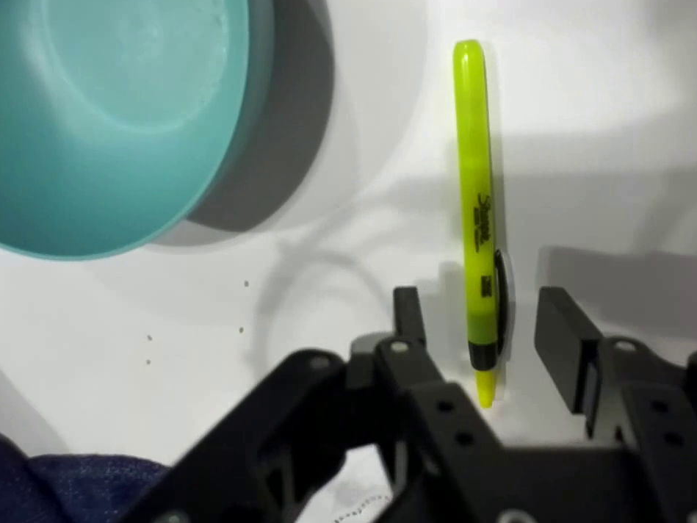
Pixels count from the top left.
Prompt: The point at (396, 229) further away than the point at (523, 34)?
Response: Yep

Prompt: In this picture, how far from the camera is the point at (662, 73)?
Response: About 19.0 cm.

Prompt: How far is the point at (283, 455) to the point at (15, 215)?
Response: That's roughly 18.0 cm.

Prompt: How far from the camera would you say the point at (377, 186) is?
Response: Around 23.3 cm.

Prompt: Distance, the point at (377, 186) to the point at (523, 34)?
Response: I get 8.2 cm.

Prompt: I'd like to know the distance between the point at (396, 229) and the point at (487, 345).
Response: It comes to 6.4 cm.

Prompt: What's the z-distance of the point at (283, 455) from the camera?
Response: 9.8 cm or so.

